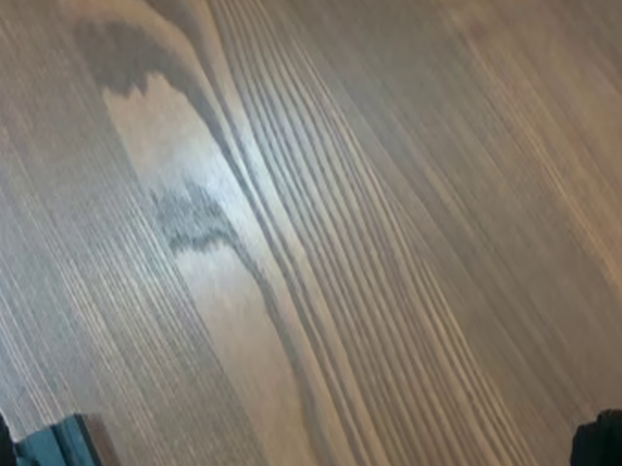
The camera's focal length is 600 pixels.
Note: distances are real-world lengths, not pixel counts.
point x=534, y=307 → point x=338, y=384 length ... 15.0 cm
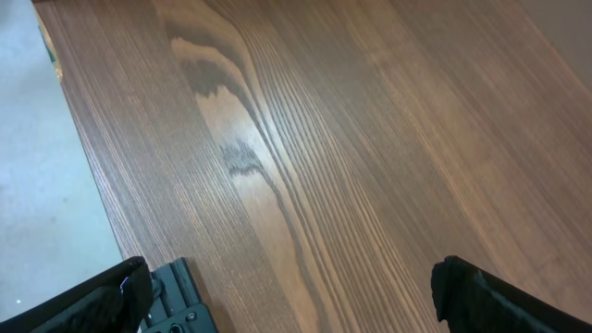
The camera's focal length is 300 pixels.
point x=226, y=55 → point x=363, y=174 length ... 26.1 cm
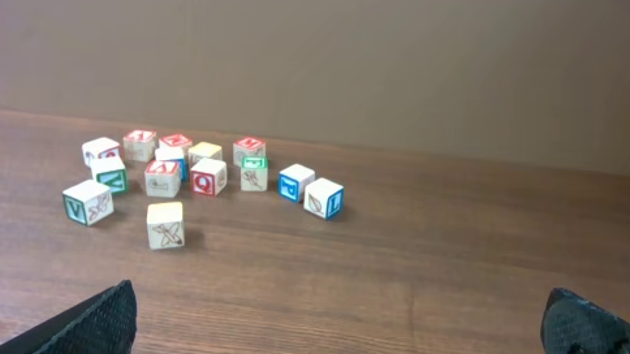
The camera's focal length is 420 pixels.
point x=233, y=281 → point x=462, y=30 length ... 43.0 cm
